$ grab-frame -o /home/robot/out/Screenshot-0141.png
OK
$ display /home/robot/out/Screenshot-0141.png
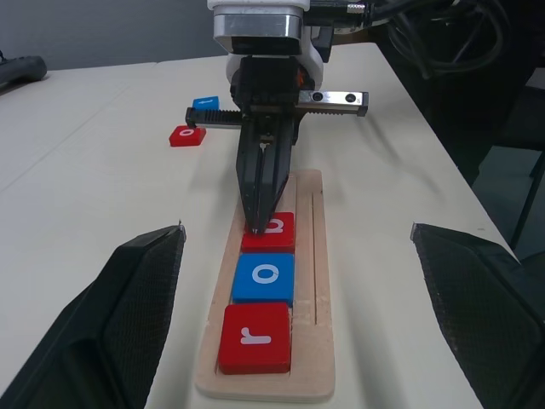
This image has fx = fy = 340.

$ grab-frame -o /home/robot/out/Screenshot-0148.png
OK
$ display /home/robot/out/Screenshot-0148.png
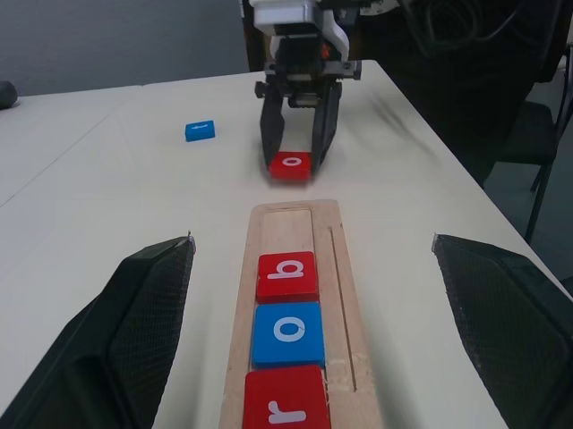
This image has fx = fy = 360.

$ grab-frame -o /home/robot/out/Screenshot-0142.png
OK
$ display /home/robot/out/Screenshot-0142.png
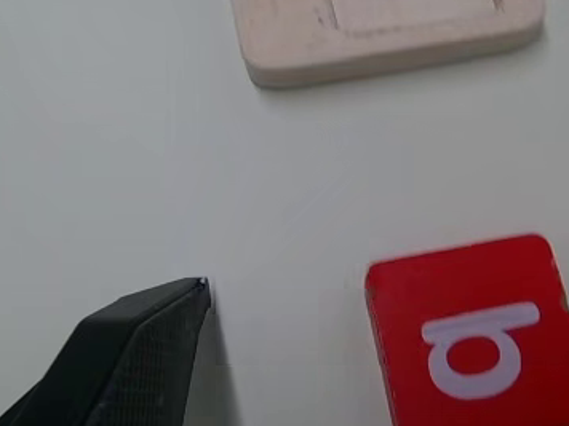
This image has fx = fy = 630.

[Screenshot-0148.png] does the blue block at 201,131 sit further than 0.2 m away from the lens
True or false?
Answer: True.
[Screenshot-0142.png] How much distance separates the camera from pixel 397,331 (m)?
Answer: 0.10
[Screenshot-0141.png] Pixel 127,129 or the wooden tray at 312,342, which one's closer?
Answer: wooden tray at 312,342
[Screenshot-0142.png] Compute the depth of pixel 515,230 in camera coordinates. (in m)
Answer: 0.11
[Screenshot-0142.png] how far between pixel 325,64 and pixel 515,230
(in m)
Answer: 0.05
